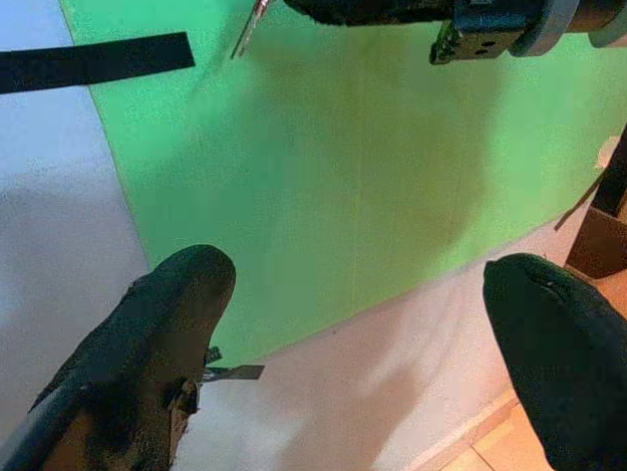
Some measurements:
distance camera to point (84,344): 6.5 cm
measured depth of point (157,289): 7.6 cm
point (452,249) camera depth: 44.7 cm
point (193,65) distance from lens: 22.1 cm
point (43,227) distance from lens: 22.2 cm
